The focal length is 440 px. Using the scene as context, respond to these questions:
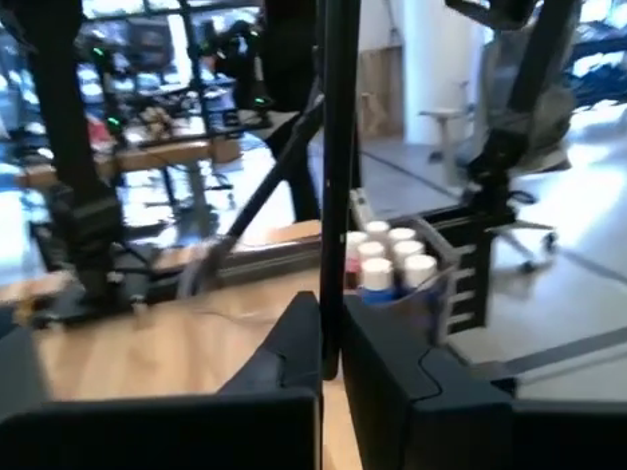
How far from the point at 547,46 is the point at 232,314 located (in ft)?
1.689

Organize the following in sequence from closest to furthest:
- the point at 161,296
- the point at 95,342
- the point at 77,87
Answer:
the point at 77,87 → the point at 95,342 → the point at 161,296

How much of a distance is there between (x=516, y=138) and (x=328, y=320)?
630 millimetres

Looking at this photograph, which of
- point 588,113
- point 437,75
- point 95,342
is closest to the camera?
point 95,342

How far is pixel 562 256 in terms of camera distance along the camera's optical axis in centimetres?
230.1

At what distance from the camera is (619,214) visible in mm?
2681

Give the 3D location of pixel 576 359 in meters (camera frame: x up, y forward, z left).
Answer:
(-0.454, 1.592, -0.957)

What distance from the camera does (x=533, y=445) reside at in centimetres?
3.6

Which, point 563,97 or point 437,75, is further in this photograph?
point 437,75

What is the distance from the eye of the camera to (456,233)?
67.5 centimetres

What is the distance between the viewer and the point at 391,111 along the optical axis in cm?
499.6

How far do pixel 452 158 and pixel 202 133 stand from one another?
1201mm

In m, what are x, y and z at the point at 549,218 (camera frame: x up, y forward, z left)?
(0.100, 2.739, -1.472)

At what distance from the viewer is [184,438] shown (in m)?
0.035

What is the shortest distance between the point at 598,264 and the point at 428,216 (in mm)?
1925

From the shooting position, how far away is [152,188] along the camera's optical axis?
313.1 cm

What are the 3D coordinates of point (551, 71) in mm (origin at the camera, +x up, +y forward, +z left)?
(210, 566, -306)

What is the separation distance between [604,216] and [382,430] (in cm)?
316.2

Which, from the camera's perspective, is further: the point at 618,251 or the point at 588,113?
the point at 588,113

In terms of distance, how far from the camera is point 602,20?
423.6cm

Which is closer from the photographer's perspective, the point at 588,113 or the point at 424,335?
the point at 424,335

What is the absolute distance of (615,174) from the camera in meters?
3.327

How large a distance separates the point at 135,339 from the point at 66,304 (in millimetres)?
136
